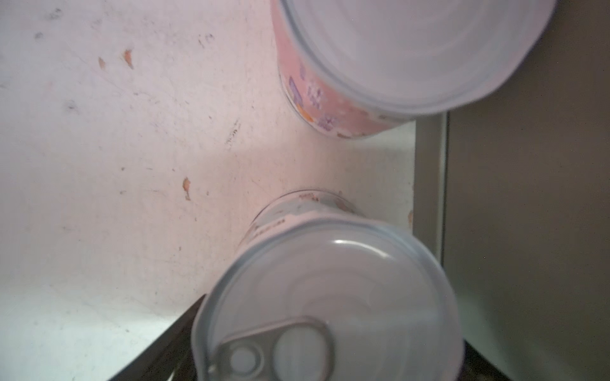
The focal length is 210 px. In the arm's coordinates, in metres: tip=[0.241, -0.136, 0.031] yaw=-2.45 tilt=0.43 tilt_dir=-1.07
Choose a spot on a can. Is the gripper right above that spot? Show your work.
Can: pixel (378, 64)
Where the gripper would land: (301, 282)
Error right in the image ≈ 0.016 m
Error up in the image ≈ 0.082 m
Image right, in the arm's axes = (cos(yaw), sin(yaw)) = (cos(-2.45), sin(-2.45)) = (-0.770, -0.638)
Image up, in the arm's axes = (-sin(yaw), cos(yaw)) = (0.638, -0.770)
Move = error right × image right + error up × image up = 0.016 × (-0.770, -0.638) + 0.082 × (0.638, -0.770) = (0.040, -0.073) m
Goal = tip + move = (0.241, -0.136) + (0.040, -0.073) = (0.281, -0.209) m
Distance to move = √(0.040² + (-0.073)²) = 0.083 m
Lined up (within 0.02 m)? 0.083 ≥ 0.02, so no
